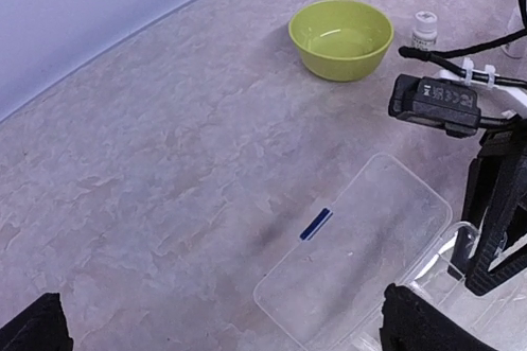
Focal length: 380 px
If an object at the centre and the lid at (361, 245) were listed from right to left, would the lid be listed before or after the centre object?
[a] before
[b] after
a
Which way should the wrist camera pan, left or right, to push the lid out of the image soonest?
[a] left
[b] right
a
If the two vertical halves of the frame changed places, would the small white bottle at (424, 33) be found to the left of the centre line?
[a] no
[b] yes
b
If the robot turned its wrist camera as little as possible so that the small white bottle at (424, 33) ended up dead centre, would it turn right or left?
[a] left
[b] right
b
